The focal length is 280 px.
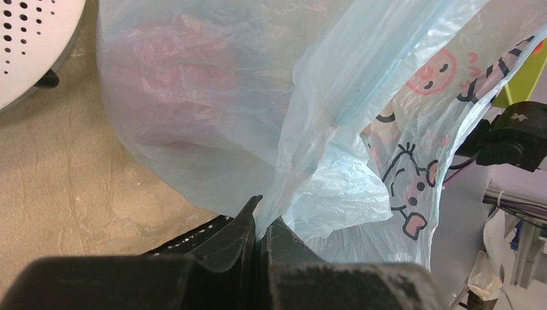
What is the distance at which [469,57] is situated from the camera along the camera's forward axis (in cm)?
18.5

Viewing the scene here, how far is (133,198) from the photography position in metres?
0.213

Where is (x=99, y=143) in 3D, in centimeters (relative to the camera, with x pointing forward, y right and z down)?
(19.1, -12.4, -1.0)

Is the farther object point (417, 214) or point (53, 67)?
point (417, 214)

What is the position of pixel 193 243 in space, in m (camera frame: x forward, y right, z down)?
(0.246, -0.075, 0.076)

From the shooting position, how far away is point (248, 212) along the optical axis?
11.4cm

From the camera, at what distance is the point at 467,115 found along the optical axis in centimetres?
18.3

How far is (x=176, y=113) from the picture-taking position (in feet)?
0.589

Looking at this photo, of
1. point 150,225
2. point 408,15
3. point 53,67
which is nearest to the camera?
point 408,15

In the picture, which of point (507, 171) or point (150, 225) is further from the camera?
point (507, 171)

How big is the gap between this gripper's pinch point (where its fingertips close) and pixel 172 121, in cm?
8.5

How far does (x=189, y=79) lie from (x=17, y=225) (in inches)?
5.64

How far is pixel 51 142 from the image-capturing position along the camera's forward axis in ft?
0.576

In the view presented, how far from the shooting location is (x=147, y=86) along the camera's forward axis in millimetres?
175

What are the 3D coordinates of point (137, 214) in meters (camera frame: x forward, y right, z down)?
(0.217, -0.110, 0.044)

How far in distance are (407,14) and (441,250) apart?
644 millimetres

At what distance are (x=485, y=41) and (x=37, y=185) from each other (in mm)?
304

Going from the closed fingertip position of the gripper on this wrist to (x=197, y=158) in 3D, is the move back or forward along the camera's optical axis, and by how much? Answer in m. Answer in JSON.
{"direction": "forward", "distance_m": 0.047}

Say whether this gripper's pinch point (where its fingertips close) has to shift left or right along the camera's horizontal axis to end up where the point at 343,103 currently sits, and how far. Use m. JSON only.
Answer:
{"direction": "right", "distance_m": 0.032}

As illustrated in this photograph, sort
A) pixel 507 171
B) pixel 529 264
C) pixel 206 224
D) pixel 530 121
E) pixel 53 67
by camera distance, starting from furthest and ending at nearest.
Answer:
pixel 529 264, pixel 507 171, pixel 530 121, pixel 206 224, pixel 53 67

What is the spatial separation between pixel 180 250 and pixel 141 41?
168mm

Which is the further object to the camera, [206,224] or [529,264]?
[529,264]

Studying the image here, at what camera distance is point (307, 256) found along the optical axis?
0.078 metres

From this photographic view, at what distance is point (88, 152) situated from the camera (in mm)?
188

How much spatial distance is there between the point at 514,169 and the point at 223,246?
823mm

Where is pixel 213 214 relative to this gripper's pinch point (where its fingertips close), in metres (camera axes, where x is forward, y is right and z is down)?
(0.108, -0.052, 0.028)

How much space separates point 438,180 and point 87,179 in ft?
0.811
